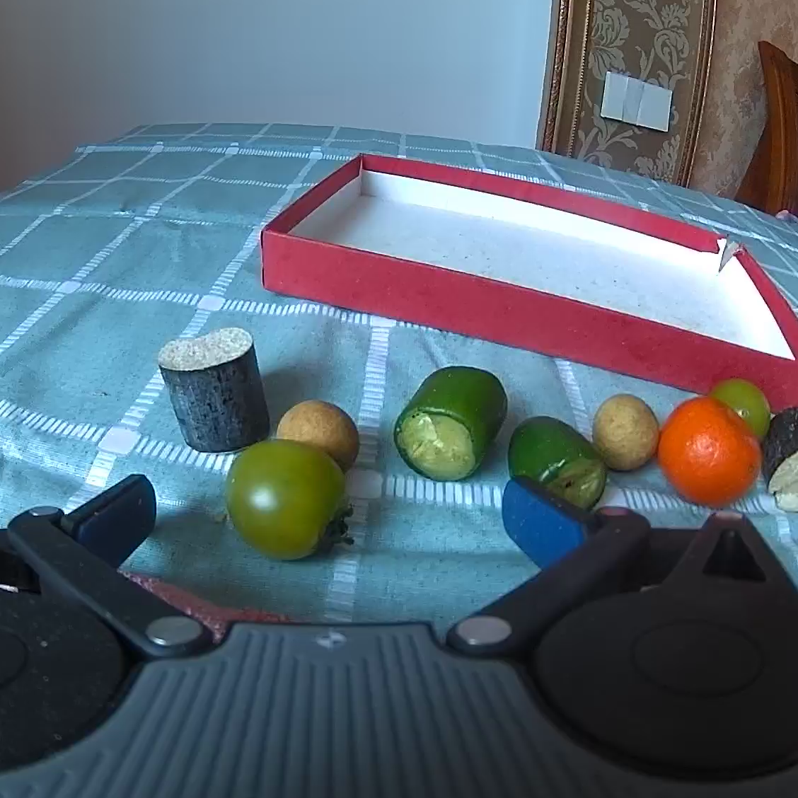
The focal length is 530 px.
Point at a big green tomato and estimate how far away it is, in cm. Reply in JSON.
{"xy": [284, 485], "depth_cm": 13.6}
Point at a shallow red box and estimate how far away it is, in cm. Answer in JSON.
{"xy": [543, 268], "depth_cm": 32.0}
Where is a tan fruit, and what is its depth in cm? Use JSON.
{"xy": [626, 428], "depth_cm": 17.0}
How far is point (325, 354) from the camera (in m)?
0.238
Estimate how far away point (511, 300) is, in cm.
22.9
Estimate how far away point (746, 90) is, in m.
0.840
